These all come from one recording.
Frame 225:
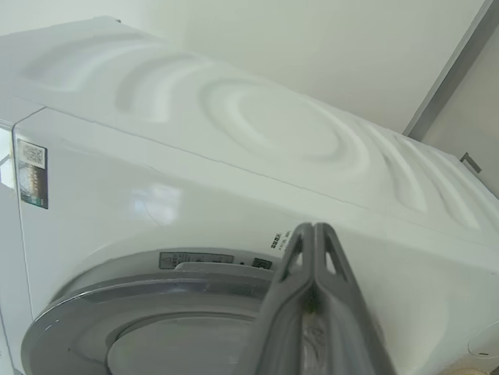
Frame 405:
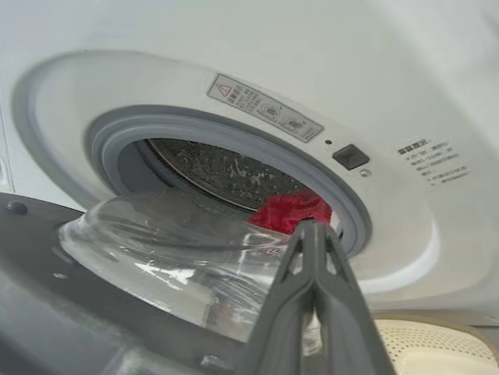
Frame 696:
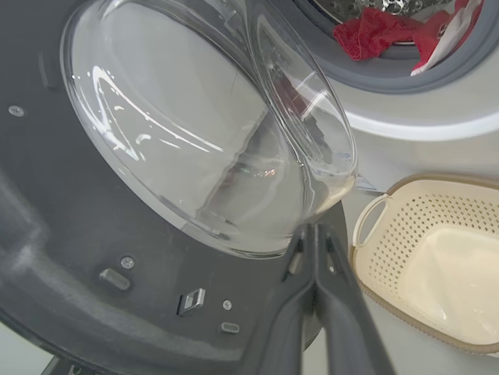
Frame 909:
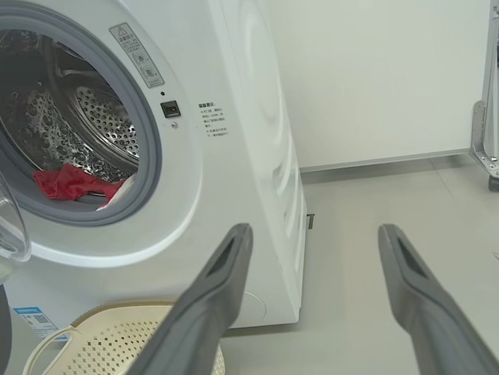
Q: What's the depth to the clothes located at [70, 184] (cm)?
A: 61.9 cm
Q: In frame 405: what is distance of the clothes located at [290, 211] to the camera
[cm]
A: 48.3 cm
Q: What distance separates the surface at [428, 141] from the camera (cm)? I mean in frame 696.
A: 41.6 cm
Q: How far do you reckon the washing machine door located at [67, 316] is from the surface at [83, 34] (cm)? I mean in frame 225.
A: 36.8 cm
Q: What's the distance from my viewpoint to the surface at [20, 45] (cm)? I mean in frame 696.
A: 19.2 cm
